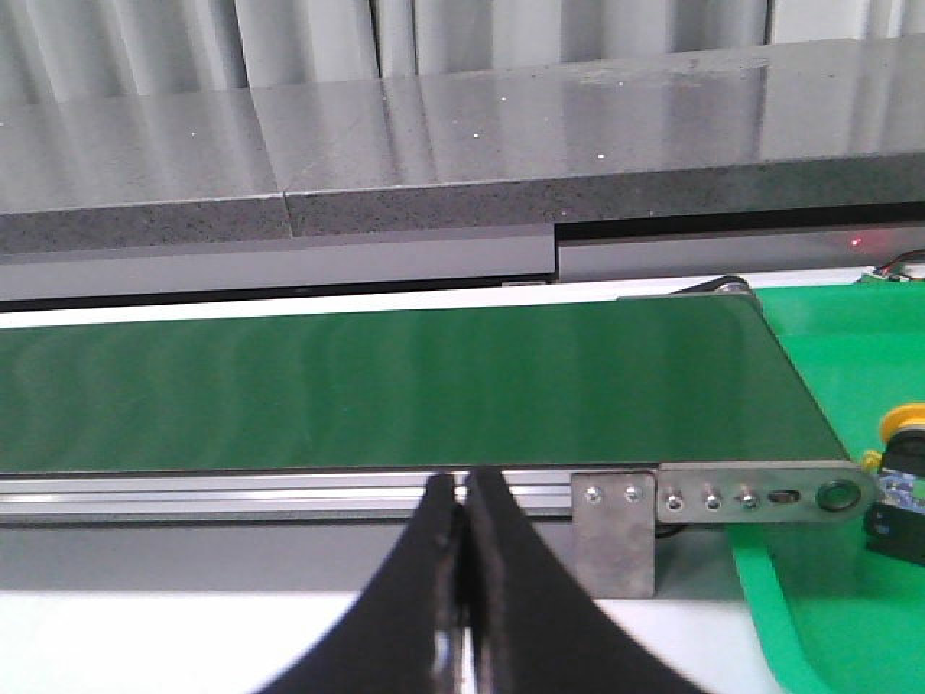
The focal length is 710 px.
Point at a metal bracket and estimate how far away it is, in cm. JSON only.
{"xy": [612, 502], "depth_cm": 29.4}
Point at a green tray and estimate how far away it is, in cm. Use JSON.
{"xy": [836, 607], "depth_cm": 30.1}
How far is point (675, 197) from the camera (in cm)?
56.0
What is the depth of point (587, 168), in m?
0.575
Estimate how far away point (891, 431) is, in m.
0.368
